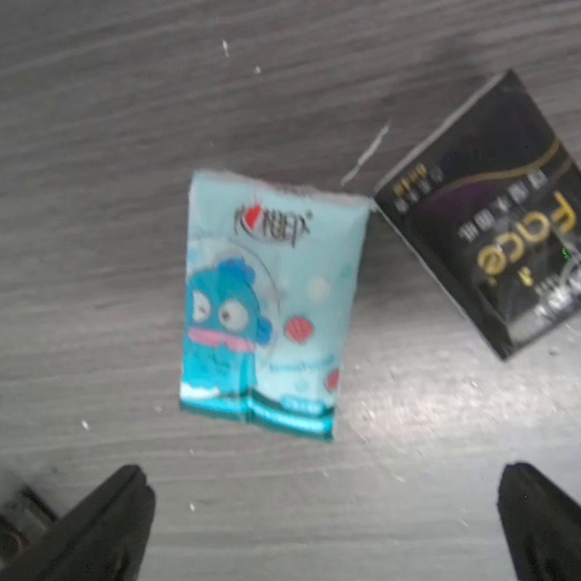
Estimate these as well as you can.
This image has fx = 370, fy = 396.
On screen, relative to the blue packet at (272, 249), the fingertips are lower.
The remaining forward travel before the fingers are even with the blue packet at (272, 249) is 3.3 centimetres.
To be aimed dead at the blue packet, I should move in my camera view up.
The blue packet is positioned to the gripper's left.
